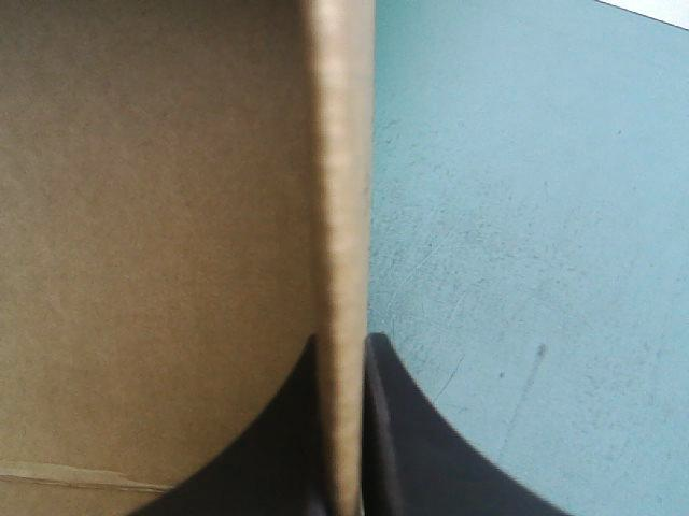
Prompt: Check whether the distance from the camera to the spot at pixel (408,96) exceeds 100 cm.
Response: nope

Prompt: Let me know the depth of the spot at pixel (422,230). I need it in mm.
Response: 455 mm

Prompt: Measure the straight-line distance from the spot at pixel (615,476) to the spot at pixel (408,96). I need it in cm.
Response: 35.3 cm

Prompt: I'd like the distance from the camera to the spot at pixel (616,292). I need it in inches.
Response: 17.1 in

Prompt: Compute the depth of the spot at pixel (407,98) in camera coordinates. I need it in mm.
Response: 500 mm

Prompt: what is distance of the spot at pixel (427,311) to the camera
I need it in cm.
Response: 43.0 cm

